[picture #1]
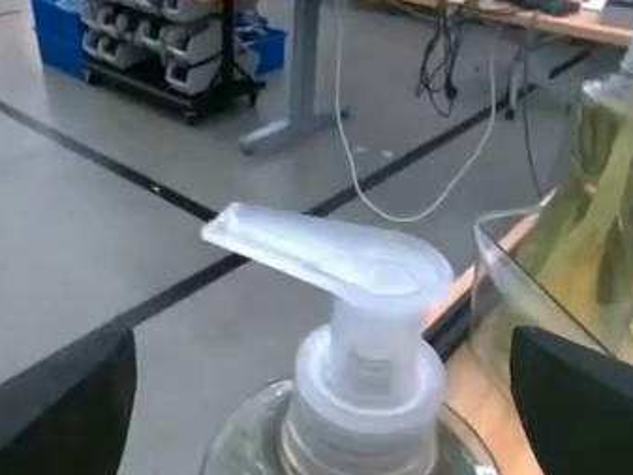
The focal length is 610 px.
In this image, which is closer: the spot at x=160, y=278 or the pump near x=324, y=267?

the pump near x=324, y=267

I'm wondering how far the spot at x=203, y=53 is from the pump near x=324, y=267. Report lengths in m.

2.81 m

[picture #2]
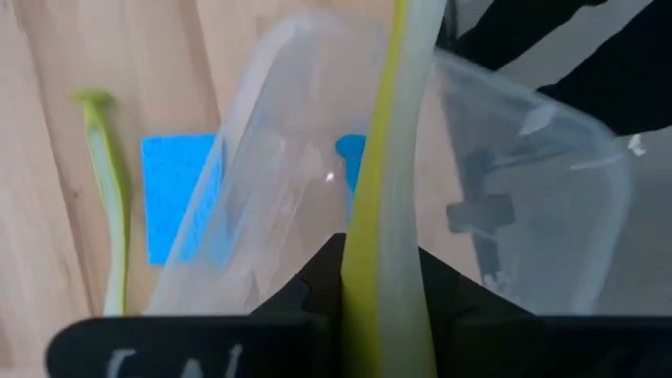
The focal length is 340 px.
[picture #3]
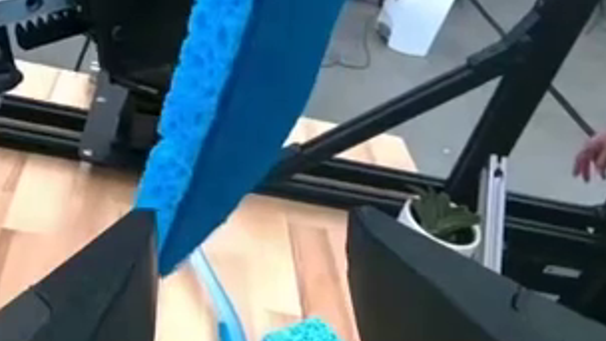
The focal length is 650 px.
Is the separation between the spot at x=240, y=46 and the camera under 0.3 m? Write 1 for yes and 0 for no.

1

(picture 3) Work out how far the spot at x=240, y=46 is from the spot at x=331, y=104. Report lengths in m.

2.72 m

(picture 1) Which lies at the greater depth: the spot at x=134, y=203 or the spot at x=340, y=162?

the spot at x=340, y=162

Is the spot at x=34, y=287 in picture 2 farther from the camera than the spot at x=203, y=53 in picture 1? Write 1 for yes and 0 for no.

0

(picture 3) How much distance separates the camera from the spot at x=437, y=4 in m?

3.45 m

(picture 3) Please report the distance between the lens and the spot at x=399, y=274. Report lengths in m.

0.09 m

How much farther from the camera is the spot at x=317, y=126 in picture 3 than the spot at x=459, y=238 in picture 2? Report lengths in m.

0.57 m

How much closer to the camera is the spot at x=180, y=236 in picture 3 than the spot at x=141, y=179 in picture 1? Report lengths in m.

2.22 m

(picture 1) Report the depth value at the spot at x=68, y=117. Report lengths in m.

2.86 m

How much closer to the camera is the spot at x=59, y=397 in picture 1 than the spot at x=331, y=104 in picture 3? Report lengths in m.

2.76 m

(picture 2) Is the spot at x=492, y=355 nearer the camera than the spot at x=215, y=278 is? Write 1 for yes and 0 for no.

1

